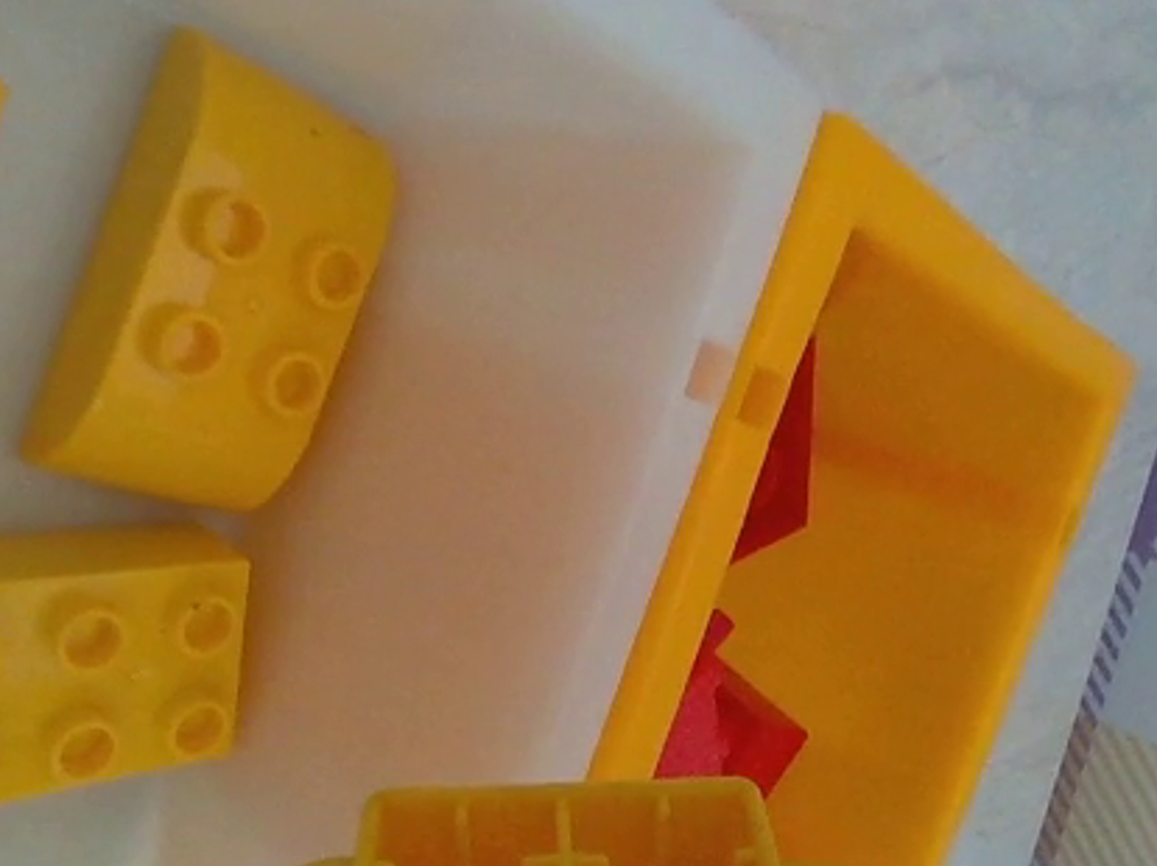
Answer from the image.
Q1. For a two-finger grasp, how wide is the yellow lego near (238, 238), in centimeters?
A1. Roughly 3 centimeters.

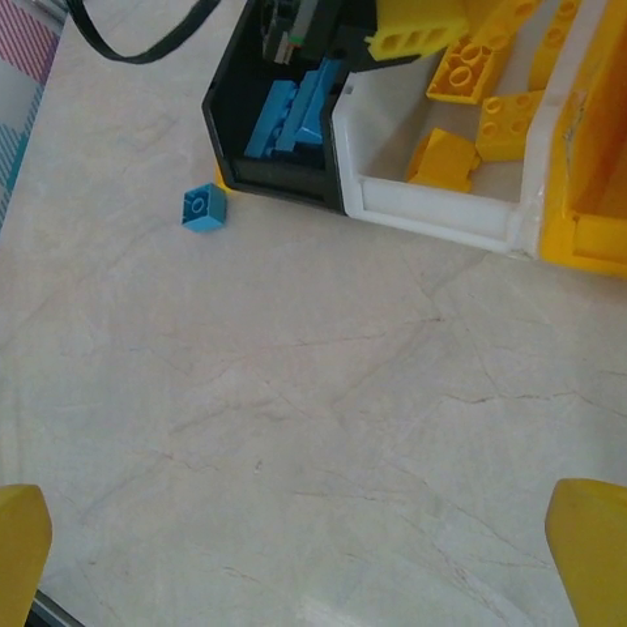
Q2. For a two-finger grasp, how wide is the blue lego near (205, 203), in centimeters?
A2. Roughly 4 centimeters.

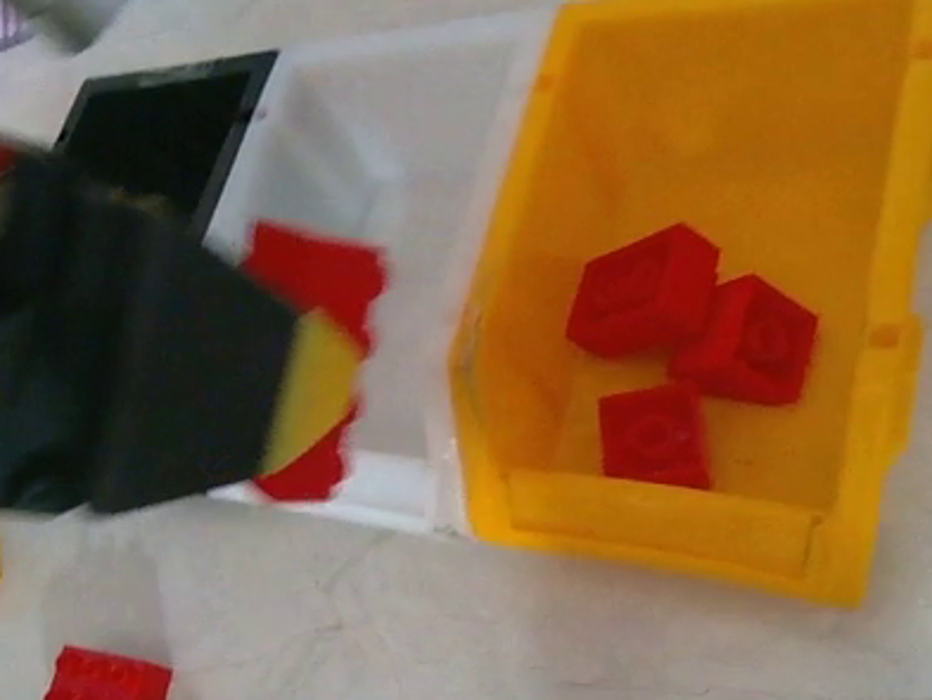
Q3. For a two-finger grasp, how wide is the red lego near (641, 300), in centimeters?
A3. Roughly 5 centimeters.

